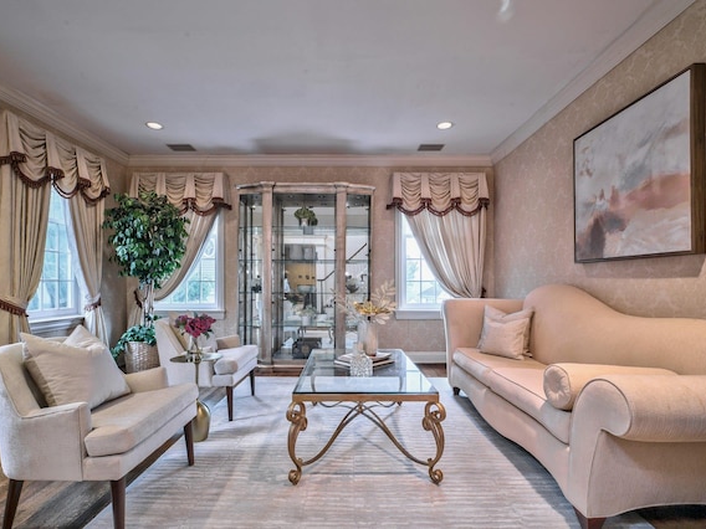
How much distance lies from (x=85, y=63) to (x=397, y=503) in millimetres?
3561

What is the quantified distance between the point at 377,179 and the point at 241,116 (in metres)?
1.96

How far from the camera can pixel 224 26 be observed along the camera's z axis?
90.1 inches

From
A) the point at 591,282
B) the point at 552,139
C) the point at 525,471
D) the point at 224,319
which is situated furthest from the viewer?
the point at 224,319

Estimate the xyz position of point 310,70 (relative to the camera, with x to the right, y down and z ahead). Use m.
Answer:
(-0.33, -1.48, 2.80)

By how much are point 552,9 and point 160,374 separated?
10.6 feet

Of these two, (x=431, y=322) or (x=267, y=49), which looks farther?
(x=431, y=322)

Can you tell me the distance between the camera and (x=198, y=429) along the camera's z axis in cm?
247

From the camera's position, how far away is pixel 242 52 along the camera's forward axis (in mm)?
2559

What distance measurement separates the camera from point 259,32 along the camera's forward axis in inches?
92.8

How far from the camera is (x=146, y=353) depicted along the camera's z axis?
3.94 m

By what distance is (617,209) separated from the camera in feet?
8.68

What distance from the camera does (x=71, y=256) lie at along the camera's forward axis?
381 cm

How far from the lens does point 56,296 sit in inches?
147

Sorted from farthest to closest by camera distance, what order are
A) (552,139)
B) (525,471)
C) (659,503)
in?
(552,139), (525,471), (659,503)

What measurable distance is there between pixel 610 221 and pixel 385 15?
208 cm

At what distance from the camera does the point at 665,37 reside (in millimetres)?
2286

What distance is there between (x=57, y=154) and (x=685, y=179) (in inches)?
191

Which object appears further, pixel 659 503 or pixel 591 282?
pixel 591 282

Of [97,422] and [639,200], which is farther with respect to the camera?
[639,200]

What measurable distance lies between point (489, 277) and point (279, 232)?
2789mm

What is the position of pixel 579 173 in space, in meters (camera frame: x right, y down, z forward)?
(1.82, -0.74, 3.06)

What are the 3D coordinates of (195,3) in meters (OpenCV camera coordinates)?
(-0.91, -1.50, 2.08)
